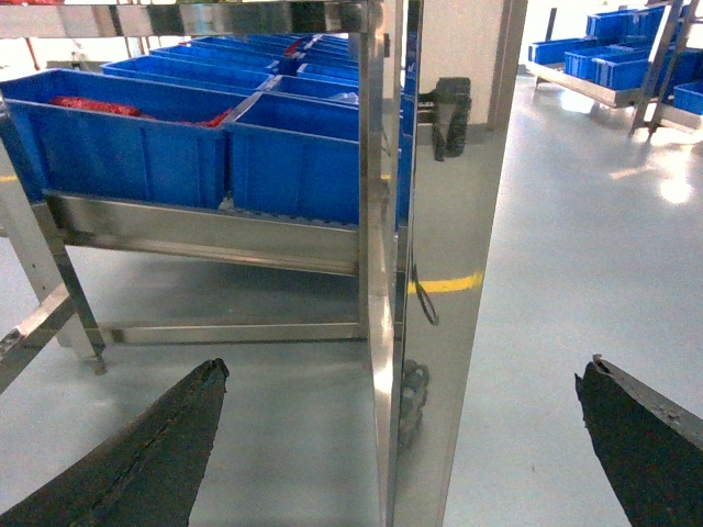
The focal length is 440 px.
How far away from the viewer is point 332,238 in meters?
0.882

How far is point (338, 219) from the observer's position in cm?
92.5

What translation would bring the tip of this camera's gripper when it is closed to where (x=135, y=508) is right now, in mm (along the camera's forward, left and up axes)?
(-30, 45, -16)

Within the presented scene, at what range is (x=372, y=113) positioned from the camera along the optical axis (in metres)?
0.660

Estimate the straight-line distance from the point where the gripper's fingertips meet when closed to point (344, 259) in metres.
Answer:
0.809

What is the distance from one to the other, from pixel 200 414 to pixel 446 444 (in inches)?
9.25

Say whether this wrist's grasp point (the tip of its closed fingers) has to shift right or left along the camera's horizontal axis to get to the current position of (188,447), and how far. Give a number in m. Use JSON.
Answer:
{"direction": "left", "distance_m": 0.042}

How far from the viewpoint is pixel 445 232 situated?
0.200m

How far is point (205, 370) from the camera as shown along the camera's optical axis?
0.312 ft

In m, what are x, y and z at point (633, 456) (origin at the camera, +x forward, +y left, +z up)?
(0.082, -0.051, -0.034)

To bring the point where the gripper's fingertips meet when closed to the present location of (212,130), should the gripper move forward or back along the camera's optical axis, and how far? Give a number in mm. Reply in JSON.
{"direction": "forward", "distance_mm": 705}

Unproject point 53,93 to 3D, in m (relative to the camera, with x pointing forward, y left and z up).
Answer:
(1.005, 0.698, 0.412)

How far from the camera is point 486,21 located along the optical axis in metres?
0.154

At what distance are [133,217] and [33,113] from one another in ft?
0.784

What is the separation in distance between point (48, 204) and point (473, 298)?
89.3 centimetres

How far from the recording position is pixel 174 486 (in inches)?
3.21

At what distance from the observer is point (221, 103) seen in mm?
1080

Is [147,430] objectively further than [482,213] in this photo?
No

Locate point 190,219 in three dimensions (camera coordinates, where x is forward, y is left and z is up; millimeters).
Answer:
(853, 325, 105)

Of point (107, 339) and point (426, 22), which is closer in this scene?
point (426, 22)

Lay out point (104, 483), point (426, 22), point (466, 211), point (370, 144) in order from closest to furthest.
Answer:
point (104, 483), point (426, 22), point (466, 211), point (370, 144)

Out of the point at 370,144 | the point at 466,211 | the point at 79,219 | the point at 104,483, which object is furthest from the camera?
the point at 79,219

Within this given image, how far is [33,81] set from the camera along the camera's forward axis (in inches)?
37.44

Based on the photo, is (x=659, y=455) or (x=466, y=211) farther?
(x=466, y=211)

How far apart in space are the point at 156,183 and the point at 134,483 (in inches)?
35.20

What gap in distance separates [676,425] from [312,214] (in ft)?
2.842
